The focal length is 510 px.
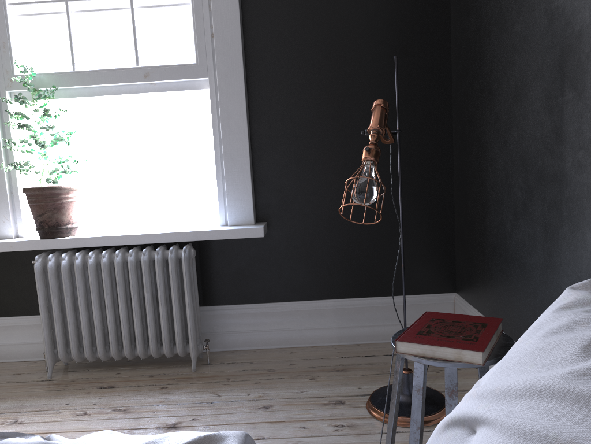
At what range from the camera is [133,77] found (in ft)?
11.1

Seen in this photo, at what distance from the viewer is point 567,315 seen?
93cm

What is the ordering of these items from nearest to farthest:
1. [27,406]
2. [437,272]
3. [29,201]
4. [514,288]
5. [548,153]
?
[548,153] → [514,288] → [27,406] → [29,201] → [437,272]

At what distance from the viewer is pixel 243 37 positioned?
3.44 meters

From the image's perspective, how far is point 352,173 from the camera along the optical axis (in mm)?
3559

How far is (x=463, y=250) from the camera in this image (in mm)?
3422

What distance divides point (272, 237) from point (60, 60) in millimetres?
1848

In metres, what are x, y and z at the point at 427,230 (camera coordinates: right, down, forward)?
(0.93, -0.01, 3.60)

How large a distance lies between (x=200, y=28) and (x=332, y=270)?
185cm

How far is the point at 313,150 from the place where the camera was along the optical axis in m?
3.54

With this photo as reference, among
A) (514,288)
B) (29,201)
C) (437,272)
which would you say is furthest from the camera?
(437,272)

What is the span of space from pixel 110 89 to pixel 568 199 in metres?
2.86

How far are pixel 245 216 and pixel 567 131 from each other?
6.72 feet

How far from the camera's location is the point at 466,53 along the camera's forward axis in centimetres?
314

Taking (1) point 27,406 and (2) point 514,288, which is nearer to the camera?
(2) point 514,288

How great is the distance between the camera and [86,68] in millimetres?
3415

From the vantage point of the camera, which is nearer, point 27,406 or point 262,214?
point 27,406

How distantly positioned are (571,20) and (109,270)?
112 inches

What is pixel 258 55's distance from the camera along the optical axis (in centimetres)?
347

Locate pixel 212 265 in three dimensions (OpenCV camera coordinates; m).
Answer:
(-0.59, 0.24, 3.66)

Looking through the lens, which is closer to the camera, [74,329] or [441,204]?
[74,329]

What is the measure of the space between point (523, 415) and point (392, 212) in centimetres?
284

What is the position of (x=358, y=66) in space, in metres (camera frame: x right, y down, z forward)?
(0.42, -1.12, 3.46)
